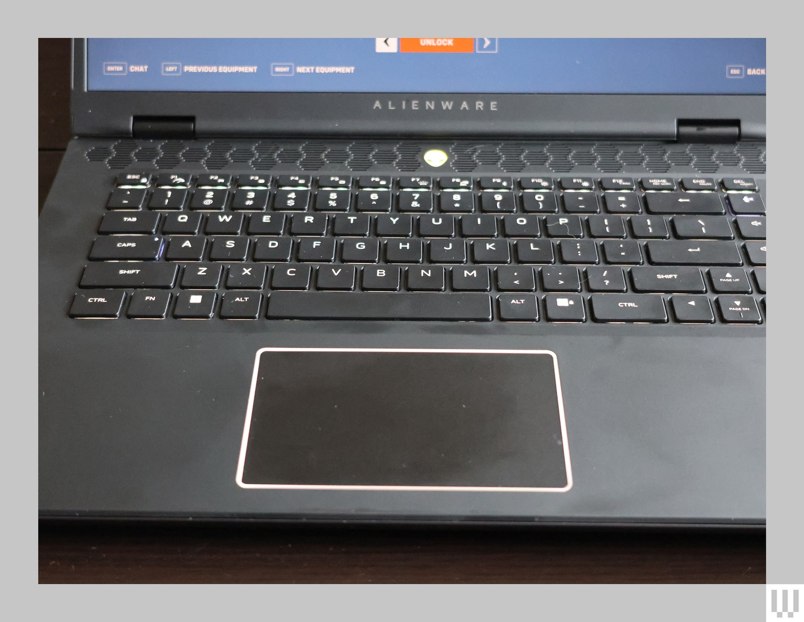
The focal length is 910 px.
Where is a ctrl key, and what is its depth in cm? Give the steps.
Position in the image: (97, 304)
Edge pixels: (70, 307), (122, 301)
Size in pixels = sqrt((122 - 70)**2 + (307 - 301)**2) = 52 px
Physical size ~ 2.2 cm
Distance from the camera = focal length * physical size / size in pixels = 910 * 2.2 / 52 = 38.5 cm
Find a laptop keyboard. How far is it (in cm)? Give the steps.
Position in the image: (427, 249)
Edge pixels: (89, 249), (765, 249)
Size in pixels = 765 - 89 = 676 px
Physical size ~ 29.7 cm
Distance from the camera = focal length * physical size / size in pixels = 910 * 29.7 / 676 = 40.0 cm
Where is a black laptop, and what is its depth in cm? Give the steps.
Position in the image: (410, 285)
Edge pixels: (44, 291), (765, 274)
Size in pixels = sqrt((765 - 44)**2 + (291 - 274)**2) = 721 px
Physical size ~ 30.6 cm
Distance from the camera = focal length * physical size / size in pixels = 910 * 30.6 / 721 = 38.6 cm
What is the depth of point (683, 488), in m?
0.322
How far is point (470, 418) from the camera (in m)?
0.340
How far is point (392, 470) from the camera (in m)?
0.327
